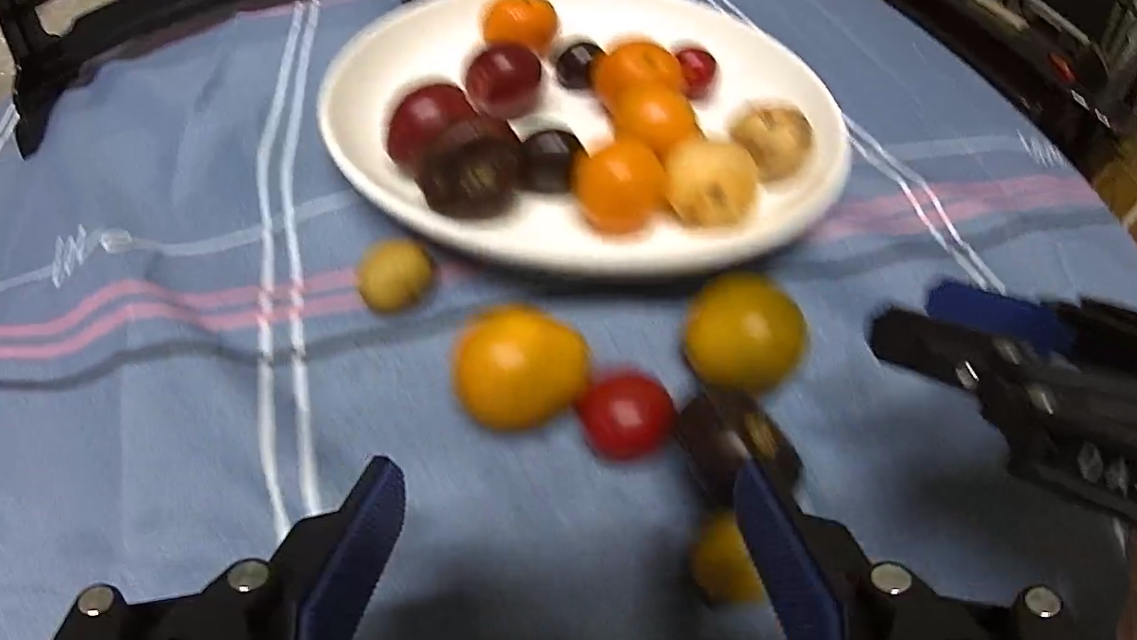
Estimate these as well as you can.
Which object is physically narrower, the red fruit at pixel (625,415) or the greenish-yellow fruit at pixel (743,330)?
the red fruit
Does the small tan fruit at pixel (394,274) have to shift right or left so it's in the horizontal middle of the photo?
right
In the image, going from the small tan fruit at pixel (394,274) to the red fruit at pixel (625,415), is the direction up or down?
down
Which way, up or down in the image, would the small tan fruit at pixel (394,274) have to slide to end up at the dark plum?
down
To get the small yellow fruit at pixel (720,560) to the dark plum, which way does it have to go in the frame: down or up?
up
